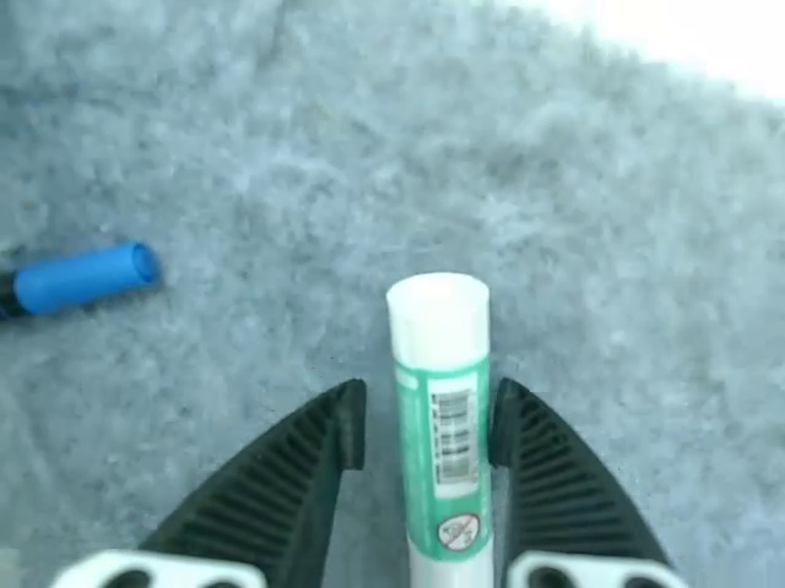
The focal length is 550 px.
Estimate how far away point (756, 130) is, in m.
0.106
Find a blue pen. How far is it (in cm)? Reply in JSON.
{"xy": [47, 287], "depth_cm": 10.9}
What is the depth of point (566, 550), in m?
0.079
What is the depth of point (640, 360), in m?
0.123
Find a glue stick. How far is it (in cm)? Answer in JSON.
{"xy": [439, 337], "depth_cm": 9.8}
